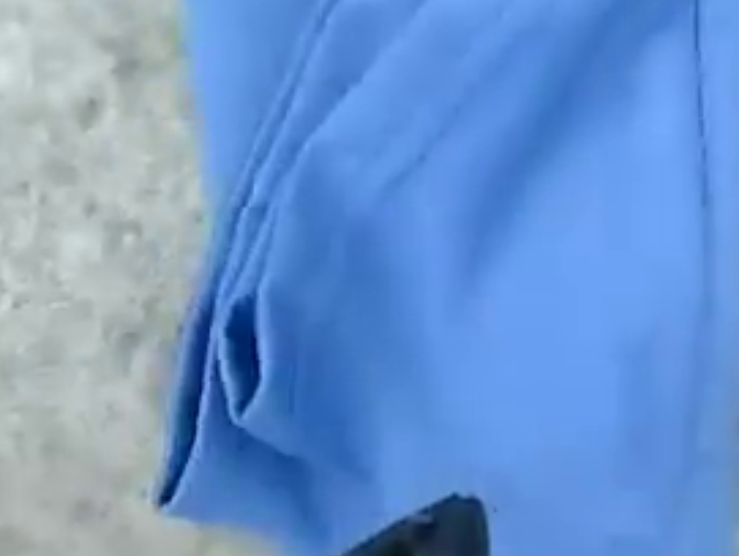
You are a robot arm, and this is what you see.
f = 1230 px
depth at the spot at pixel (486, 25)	22.4cm.
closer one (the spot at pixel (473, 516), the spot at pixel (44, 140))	The spot at pixel (473, 516).
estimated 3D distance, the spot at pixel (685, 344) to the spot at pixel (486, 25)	7.5cm.
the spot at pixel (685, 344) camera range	24.4cm.
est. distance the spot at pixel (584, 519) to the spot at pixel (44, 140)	12.9cm.
